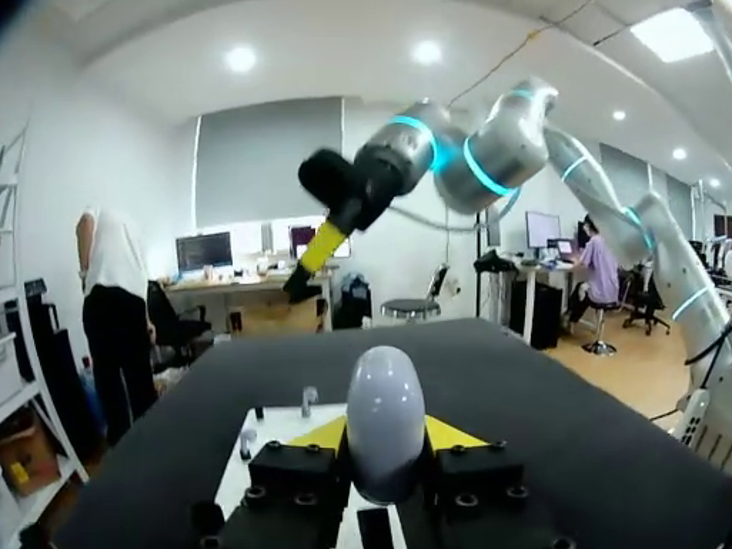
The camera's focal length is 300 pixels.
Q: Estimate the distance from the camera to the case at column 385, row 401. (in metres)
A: 0.09 metres.
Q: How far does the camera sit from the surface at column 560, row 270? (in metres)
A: 2.13 metres.
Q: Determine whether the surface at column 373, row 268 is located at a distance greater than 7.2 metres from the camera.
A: No.
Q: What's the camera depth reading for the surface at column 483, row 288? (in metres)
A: 2.87 metres.
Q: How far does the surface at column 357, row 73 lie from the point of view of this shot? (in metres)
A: 2.26 metres.
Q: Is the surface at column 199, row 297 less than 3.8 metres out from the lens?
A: Yes.
